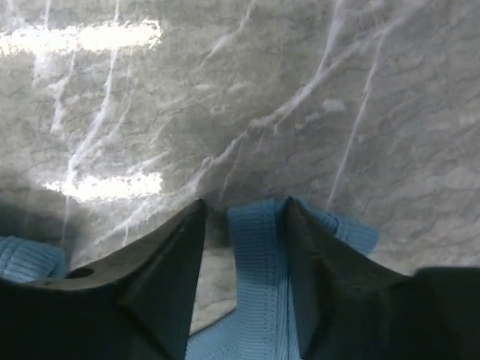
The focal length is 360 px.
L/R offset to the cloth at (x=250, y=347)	0.003 meters right
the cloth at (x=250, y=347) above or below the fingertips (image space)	below
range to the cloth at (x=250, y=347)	0.166 meters
